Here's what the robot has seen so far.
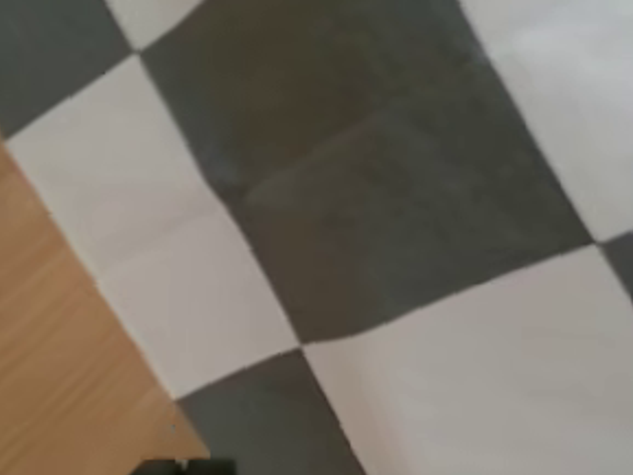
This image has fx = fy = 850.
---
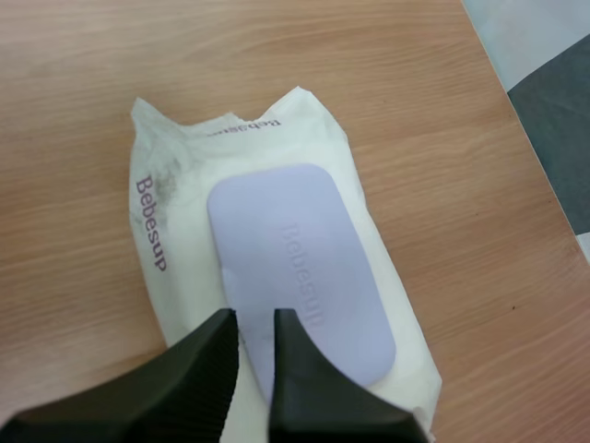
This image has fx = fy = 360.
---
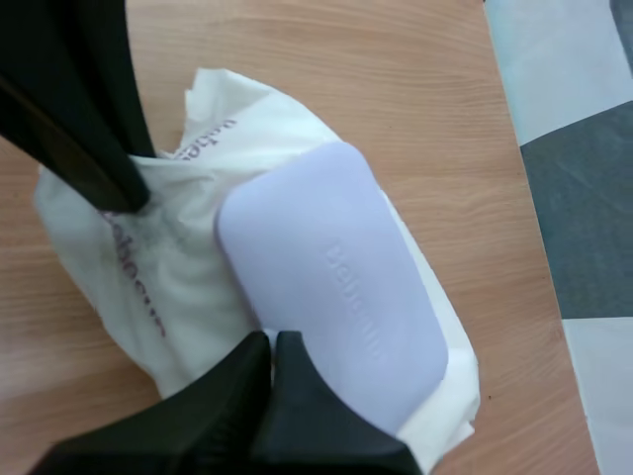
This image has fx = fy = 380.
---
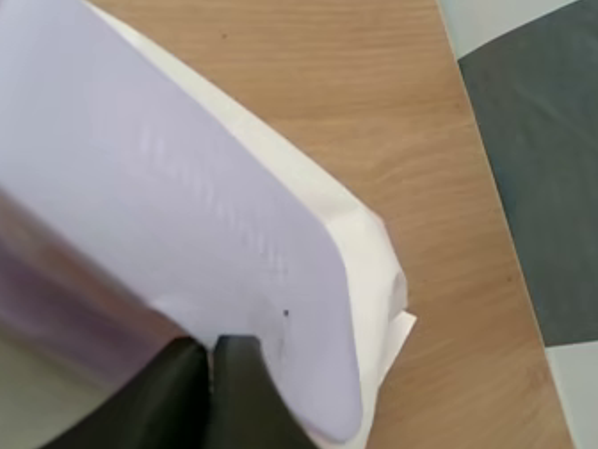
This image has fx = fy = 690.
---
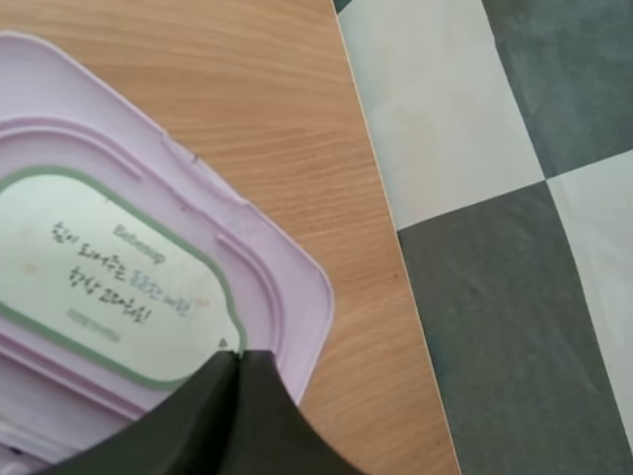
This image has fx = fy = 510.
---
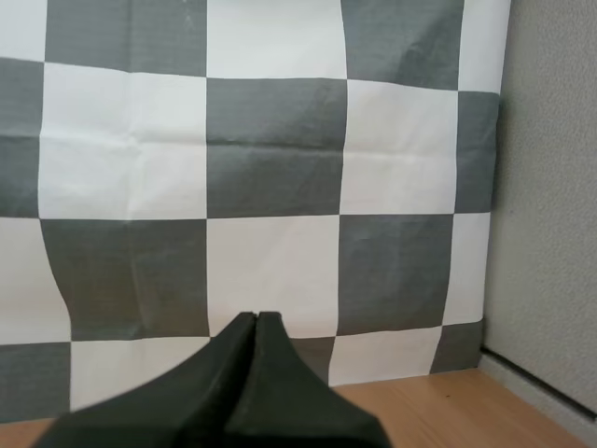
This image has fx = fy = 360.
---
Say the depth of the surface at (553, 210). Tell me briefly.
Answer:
Maybe 15.5 inches.
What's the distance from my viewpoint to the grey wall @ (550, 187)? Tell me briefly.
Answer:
Looks like 15.6 inches.
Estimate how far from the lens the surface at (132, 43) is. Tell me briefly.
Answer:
Looks like 14.2 inches.
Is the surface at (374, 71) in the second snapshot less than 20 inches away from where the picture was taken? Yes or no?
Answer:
Yes.
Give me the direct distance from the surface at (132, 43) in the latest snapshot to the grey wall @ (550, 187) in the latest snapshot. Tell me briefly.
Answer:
About 18.4 inches.
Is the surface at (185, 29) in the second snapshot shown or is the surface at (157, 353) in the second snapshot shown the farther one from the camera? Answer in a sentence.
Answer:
The surface at (185, 29) in the second snapshot shown sits farther back.
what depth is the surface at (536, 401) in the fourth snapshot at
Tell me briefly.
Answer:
Estimated at 12.8 inches.
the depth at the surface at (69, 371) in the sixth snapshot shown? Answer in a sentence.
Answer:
I'd say 15.9 inches.
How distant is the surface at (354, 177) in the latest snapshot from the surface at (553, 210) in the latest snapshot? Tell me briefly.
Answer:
Approximately 8.7 inches.
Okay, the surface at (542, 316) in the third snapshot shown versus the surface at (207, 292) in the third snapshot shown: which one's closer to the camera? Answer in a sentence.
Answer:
The surface at (207, 292) in the third snapshot shown is the nearer one.
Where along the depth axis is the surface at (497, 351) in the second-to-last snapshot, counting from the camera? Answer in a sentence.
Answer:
That's 10.2 inches.
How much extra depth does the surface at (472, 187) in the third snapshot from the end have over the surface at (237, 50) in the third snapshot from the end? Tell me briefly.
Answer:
2.7 inches, approximately.
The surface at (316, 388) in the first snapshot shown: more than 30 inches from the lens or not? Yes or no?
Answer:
No.
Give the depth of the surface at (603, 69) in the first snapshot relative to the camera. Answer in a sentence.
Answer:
It's 11.3 inches away.
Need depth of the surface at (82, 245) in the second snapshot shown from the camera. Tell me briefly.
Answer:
About 7.8 inches.
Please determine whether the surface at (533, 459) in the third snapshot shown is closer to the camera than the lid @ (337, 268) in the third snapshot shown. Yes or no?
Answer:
No.
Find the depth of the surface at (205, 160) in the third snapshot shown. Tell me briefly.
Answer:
About 4.4 inches.
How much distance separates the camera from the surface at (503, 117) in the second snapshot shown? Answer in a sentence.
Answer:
That's 13.2 inches.
